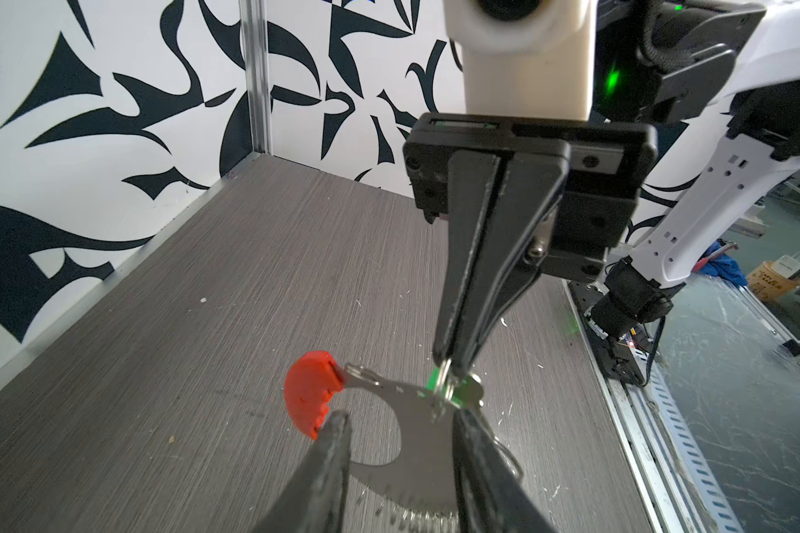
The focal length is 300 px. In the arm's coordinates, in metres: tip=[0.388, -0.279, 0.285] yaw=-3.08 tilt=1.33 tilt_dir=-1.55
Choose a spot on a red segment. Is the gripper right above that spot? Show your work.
Red segment: at (311, 394)
Spot straight below the gripper: below the image
Error right in the image: about -0.032 m
Error up in the image: about 0.022 m
Image right, in the arm's axes = (cos(yaw), sin(yaw)) = (cos(-3.08), sin(-3.08)) = (-0.998, -0.062)
Image up, in the arm's axes = (-sin(yaw), cos(yaw)) = (0.062, -0.998)
Move = error right * image right + error up * image up = -0.032 * (-0.998, -0.062) + 0.022 * (0.062, -0.998) = (0.033, -0.020) m
Goal = tip + move = (0.388, -0.279) + (0.033, -0.020) = (0.421, -0.299) m
Distance to move = sqrt(0.033^2 + (-0.020)^2) = 0.039 m
Lined up (within 0.02 m)? 0.039 >= 0.02, so no
